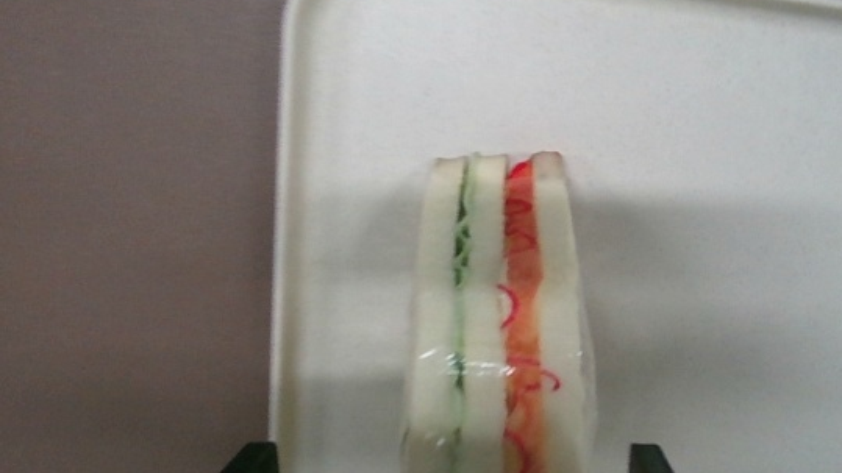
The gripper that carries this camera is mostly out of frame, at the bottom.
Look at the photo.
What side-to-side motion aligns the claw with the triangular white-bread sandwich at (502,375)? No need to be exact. Right 1 cm.
